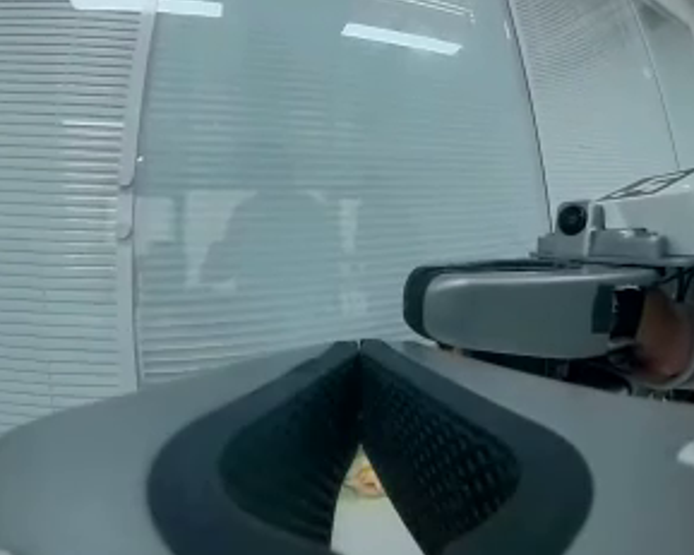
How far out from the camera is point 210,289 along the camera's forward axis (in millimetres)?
690

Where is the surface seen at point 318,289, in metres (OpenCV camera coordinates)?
(-0.059, 0.025, 0.760)

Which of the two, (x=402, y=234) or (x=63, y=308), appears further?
(x=402, y=234)

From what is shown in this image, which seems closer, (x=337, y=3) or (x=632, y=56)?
(x=337, y=3)

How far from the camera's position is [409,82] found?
788 mm

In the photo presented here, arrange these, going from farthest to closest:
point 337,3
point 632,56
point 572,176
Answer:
point 632,56, point 572,176, point 337,3

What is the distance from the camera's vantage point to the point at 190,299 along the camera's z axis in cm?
68.1

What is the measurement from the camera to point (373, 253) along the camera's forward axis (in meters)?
0.792

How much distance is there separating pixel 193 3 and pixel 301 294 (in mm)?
676

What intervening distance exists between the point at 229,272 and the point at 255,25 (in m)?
0.541

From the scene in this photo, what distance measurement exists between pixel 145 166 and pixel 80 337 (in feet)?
1.123

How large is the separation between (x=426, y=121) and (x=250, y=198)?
46.2 centimetres

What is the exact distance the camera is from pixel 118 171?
0.604m

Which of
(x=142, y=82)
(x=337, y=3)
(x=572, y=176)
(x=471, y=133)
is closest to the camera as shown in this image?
(x=142, y=82)

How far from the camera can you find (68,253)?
0.595 metres

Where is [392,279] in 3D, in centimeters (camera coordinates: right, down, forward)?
(10.0, 0.7, 81.2)

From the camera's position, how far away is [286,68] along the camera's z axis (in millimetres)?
689

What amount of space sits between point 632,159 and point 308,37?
51.83 inches

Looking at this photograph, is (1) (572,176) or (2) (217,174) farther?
(1) (572,176)

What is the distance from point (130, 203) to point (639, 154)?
1.727 metres

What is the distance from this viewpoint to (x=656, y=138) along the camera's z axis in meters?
1.225

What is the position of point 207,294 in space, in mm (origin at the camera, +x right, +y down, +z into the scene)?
(-264, 40, 690)

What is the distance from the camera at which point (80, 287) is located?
609 mm
